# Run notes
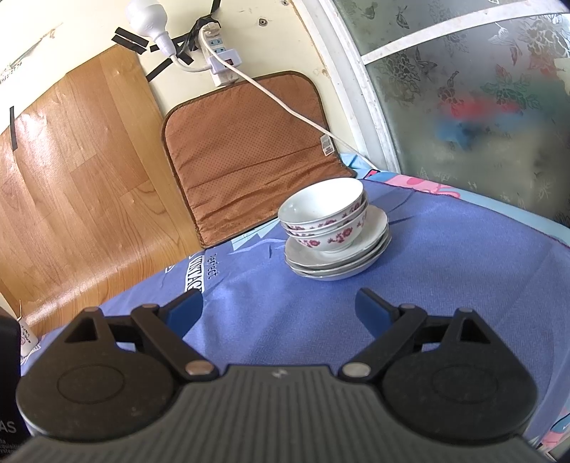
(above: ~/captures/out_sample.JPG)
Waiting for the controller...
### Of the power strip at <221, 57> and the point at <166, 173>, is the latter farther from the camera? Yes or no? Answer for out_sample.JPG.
yes

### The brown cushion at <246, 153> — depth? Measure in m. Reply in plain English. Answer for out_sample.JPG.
The camera sees the brown cushion at <246, 153> at a depth of 0.564 m.

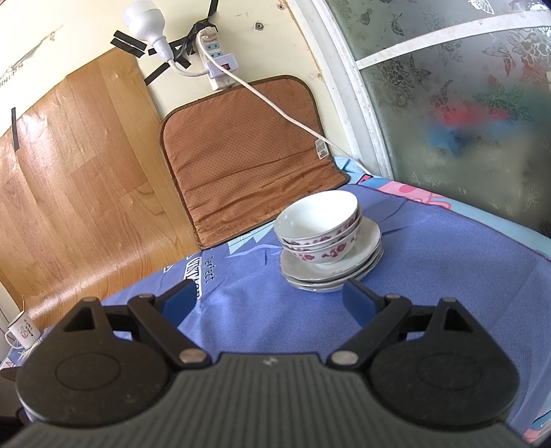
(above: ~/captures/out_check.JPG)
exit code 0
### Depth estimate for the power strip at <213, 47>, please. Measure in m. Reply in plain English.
From the viewpoint of this photo, the power strip at <213, 47> is 0.473 m away.

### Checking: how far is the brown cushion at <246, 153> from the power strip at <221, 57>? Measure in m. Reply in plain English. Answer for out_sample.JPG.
The distance separating the brown cushion at <246, 153> and the power strip at <221, 57> is roughly 0.221 m.

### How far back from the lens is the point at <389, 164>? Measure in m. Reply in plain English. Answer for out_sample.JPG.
Seen from the camera, the point at <389, 164> lies at a depth of 0.627 m.

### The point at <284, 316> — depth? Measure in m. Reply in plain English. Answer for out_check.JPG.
The point at <284, 316> lies at roughly 0.249 m from the camera.

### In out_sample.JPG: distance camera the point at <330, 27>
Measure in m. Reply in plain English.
The camera sees the point at <330, 27> at a depth of 0.505 m.

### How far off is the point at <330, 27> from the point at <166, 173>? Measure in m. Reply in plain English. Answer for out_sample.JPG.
The real-world distance between the point at <166, 173> and the point at <330, 27> is approximately 0.530 m.

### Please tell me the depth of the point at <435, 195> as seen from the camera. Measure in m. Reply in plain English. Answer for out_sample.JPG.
The point at <435, 195> is at a depth of 0.310 m.

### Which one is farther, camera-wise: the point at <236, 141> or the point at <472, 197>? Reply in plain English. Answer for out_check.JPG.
Depth comparison of the point at <236, 141> and the point at <472, 197>: the farther is the point at <236, 141>.

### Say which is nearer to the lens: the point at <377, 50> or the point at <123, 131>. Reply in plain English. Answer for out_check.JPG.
Of the two, the point at <377, 50> and the point at <123, 131>, the one nearest the camera is the point at <377, 50>.

